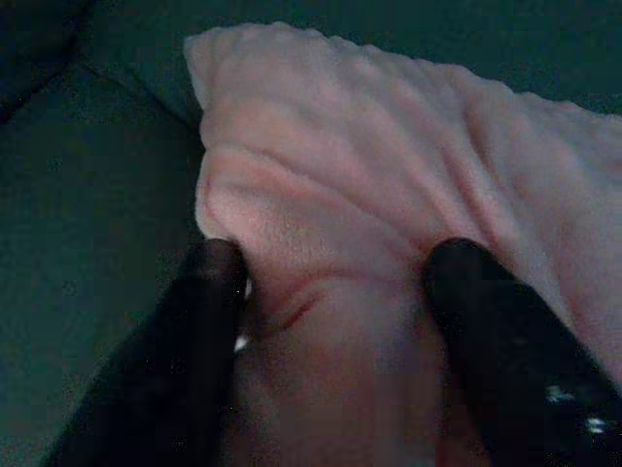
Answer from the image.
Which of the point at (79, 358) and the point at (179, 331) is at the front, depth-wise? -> The point at (179, 331)
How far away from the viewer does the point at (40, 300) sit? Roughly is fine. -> 18 cm
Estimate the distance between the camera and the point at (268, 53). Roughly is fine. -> 14 cm
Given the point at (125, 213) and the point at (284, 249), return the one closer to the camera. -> The point at (284, 249)
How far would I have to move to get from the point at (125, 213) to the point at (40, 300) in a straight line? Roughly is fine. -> 5 cm
